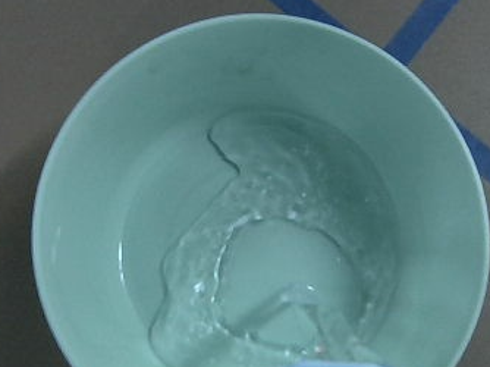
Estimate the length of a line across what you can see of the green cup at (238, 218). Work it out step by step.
Actual span ≈ 12.0 cm
Opposite edges: (34, 265), (473, 165)
Apparent span = √((473 - 34)² + (265 - 165)²) = 450 px
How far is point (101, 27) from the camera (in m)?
0.224
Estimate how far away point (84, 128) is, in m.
0.177
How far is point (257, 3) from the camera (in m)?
0.232
